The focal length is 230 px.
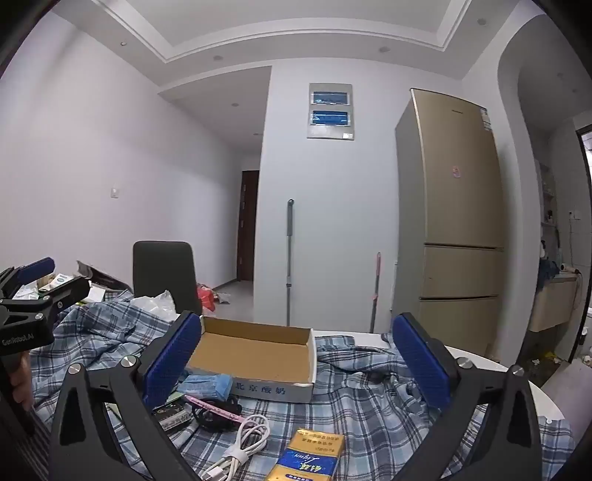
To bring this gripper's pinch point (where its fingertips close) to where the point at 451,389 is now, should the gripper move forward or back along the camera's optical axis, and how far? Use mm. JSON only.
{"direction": "back", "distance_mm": 74}

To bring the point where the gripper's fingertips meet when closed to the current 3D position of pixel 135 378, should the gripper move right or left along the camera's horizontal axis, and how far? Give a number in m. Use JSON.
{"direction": "left", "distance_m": 0.060}

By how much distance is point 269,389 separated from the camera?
0.854ft

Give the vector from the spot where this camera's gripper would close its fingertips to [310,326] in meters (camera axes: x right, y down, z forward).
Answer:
(0.107, 0.498, 1.345)

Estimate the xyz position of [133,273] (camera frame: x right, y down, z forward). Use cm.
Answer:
(-85.7, 14.3, 98.4)

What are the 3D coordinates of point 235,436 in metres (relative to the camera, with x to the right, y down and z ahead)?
(-0.068, 0.217, 0.187)

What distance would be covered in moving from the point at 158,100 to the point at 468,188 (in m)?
2.779

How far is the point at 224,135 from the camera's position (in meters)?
3.149

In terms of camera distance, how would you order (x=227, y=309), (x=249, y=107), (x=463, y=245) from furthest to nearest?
1. (x=227, y=309)
2. (x=249, y=107)
3. (x=463, y=245)

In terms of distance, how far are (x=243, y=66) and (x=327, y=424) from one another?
2310 millimetres

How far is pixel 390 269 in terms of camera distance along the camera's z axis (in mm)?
1394

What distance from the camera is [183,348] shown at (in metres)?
0.088

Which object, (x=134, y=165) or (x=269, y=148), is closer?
(x=269, y=148)

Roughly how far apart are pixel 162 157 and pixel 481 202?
108.48 inches

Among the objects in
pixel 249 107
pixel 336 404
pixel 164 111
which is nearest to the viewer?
pixel 336 404

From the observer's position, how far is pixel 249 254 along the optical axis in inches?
168.69

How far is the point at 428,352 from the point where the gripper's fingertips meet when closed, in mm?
77

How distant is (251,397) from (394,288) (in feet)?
4.317

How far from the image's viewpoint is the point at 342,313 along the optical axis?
144.3 cm

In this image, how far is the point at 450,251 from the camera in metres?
0.873

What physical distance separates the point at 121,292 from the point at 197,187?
263.1 centimetres

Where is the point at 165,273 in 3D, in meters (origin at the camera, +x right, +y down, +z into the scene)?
(-0.680, 0.141, 1.053)

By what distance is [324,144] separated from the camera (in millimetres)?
1438

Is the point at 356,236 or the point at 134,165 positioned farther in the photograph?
the point at 134,165

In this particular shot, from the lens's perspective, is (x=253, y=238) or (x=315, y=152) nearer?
(x=315, y=152)

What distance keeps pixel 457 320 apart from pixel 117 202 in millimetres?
2544

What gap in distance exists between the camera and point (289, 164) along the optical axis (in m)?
1.479
